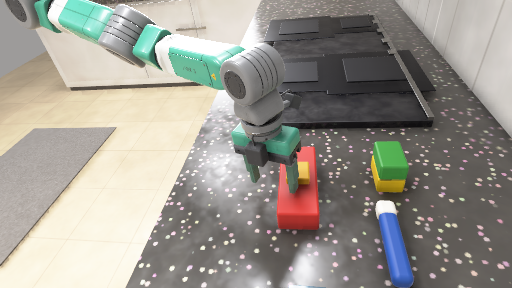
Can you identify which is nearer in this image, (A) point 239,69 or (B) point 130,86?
(A) point 239,69

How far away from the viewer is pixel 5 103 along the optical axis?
3.315 meters

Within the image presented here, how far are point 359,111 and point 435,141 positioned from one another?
0.189 m

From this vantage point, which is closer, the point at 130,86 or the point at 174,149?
the point at 174,149

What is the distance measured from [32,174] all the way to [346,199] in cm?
244.6

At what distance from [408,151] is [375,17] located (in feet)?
2.908

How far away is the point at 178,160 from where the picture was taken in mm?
2198

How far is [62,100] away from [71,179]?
1488 millimetres

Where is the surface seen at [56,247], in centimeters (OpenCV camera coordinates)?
(-112.0, 58.1, 170.9)

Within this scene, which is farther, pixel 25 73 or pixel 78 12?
pixel 25 73

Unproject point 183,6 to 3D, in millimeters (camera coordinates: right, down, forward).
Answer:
(-626, -1187, 2627)

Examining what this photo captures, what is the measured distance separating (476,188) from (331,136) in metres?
0.313

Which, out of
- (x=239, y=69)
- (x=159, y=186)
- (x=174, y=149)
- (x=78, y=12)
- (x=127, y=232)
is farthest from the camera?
(x=174, y=149)

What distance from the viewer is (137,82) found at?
10.440ft

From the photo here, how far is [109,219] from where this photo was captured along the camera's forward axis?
1828 millimetres

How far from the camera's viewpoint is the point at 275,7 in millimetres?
1775

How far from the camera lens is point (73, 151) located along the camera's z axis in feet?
7.900

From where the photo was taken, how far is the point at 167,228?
1.953 ft

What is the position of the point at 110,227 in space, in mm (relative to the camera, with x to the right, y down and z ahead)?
(-850, 488, 1779)

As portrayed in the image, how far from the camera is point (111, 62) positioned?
3.066 m

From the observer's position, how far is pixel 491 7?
758mm

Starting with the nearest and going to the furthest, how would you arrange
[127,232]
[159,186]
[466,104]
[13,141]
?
[466,104], [127,232], [159,186], [13,141]

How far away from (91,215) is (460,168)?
1935mm
